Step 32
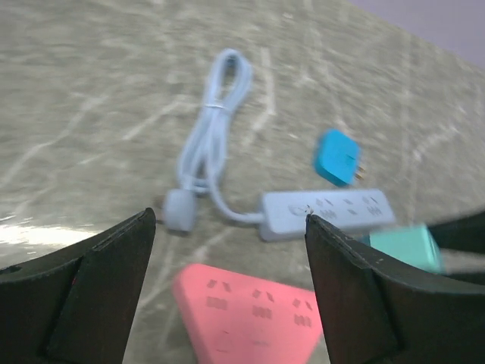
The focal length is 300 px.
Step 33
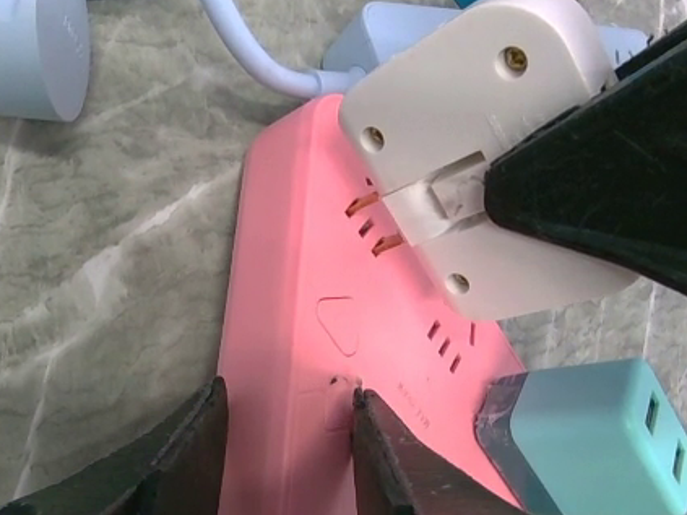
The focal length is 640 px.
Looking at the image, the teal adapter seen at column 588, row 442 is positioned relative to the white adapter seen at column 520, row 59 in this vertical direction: down.
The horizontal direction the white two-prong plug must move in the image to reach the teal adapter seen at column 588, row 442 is right.
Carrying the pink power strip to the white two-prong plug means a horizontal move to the left in the frame.
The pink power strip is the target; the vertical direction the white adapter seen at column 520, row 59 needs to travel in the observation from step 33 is down.
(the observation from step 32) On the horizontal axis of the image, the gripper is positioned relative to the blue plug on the left.
